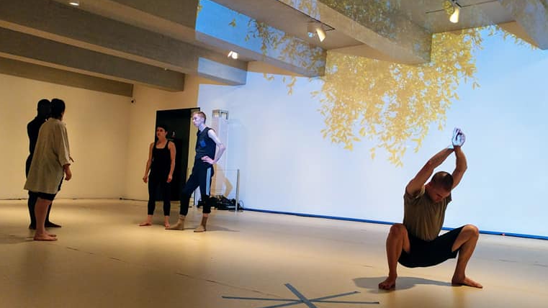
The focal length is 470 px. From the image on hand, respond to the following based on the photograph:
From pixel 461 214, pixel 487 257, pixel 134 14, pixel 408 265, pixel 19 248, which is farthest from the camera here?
pixel 461 214

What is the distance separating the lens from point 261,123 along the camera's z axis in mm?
9727

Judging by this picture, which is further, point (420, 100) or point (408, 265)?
point (420, 100)

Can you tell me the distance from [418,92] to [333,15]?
2504 mm

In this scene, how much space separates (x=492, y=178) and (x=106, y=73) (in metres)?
7.26

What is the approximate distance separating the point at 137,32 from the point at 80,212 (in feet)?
10.2

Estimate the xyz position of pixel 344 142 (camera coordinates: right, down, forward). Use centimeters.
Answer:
(129, -20, 855)

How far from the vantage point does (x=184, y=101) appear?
36.0 feet

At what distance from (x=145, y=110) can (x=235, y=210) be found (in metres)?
4.04

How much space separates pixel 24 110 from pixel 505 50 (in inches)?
359

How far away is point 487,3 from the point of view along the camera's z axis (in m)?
6.42

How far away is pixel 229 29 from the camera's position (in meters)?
7.41

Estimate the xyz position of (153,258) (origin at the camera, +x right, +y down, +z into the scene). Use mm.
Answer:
(-900, 784, 3565)

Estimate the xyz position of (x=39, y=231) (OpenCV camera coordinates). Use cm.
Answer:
(-206, 68, 421)

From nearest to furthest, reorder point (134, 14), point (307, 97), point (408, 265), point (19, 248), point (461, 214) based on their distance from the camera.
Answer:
point (408, 265), point (19, 248), point (134, 14), point (461, 214), point (307, 97)

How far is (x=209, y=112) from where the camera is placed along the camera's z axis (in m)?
10.4

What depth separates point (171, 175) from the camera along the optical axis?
5.51 meters

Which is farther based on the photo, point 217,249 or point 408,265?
point 217,249

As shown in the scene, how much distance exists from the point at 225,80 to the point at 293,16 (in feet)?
9.43

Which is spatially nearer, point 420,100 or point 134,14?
point 134,14

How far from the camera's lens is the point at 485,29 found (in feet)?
23.6

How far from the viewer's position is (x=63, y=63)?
8.72m

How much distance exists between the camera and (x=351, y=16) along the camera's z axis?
6064 mm
